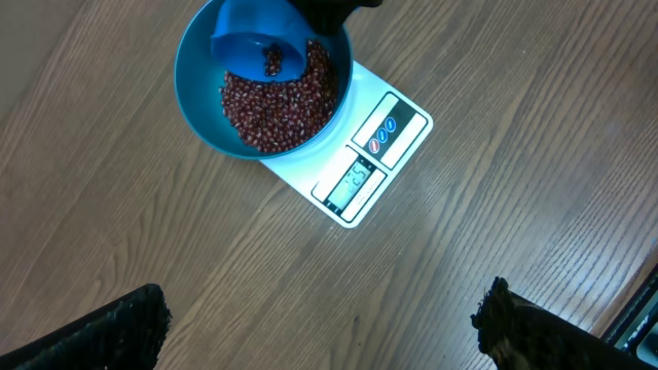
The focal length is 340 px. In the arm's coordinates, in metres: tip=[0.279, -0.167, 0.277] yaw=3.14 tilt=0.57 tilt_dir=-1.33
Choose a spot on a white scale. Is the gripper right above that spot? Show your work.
White scale: at (341, 171)
Going straight down, the gripper lands at: (368, 239)
Offset right in the picture ≈ -0.027 m
Offset up in the picture ≈ 0.074 m
Picture right, in the arm's axes = (cos(yaw), sin(yaw)) = (cos(3.14), sin(3.14)) = (-1.000, 0.002)
Picture up, in the arm's axes = (-sin(yaw), cos(yaw)) = (-0.002, -1.000)
Move = offset right × picture right + offset up × picture up = -0.027 × (-1.000, 0.002) + 0.074 × (-0.002, -1.000) = (0.027, -0.074) m
Target = tip + move = (0.279, -0.167) + (0.027, -0.074) = (0.306, -0.241) m
Distance to move = √(0.027² + (-0.074)²) = 0.079 m
Lined up (within 0.02 m)? 0.079 ≥ 0.02, so no
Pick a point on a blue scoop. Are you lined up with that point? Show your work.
Blue scoop: at (259, 24)
Going straight down, the gripper lands at: (368, 239)
Offset right in the picture ≈ -0.079 m
Offset up in the picture ≈ 0.177 m
Picture right, in the arm's axes = (cos(yaw), sin(yaw)) = (cos(3.14), sin(3.14)) = (-1.000, 0.002)
Picture up, in the arm's axes = (-sin(yaw), cos(yaw)) = (-0.002, -1.000)
Move = offset right × picture right + offset up × picture up = -0.079 × (-1.000, 0.002) + 0.177 × (-0.002, -1.000) = (0.079, -0.177) m
Target = tip + move = (0.279, -0.167) + (0.079, -0.177) = (0.358, -0.344) m
Distance to move = √(0.079² + (-0.177)²) = 0.194 m
Lined up (within 0.02 m)? 0.194 ≥ 0.02, so no
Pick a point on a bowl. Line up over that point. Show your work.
Bowl: at (197, 68)
Going straight down, the gripper lands at: (368, 239)
Offset right in the picture ≈ -0.164 m
Offset up in the picture ≈ 0.171 m
Picture right, in the arm's axes = (cos(yaw), sin(yaw)) = (cos(3.14), sin(3.14)) = (-1.000, 0.002)
Picture up, in the arm's axes = (-sin(yaw), cos(yaw)) = (-0.002, -1.000)
Move = offset right × picture right + offset up × picture up = -0.164 × (-1.000, 0.002) + 0.171 × (-0.002, -1.000) = (0.164, -0.171) m
Target = tip + move = (0.279, -0.167) + (0.164, -0.171) = (0.443, -0.338) m
Distance to move = √(0.164² + (-0.171)²) = 0.237 m
Lined up before the move (within 0.02 m)? 0.237 ≥ 0.02, so no
